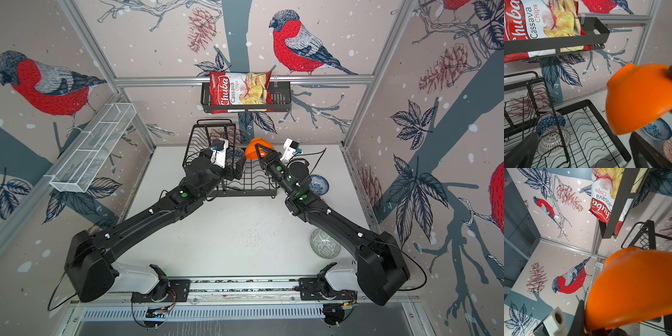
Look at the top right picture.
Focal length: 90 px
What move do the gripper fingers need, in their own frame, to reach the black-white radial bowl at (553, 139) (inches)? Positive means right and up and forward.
[-4.4, -10.7, 7.1]

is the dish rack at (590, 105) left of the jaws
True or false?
False

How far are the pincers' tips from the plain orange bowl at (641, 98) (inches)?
2.6

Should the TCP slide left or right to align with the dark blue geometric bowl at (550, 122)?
left

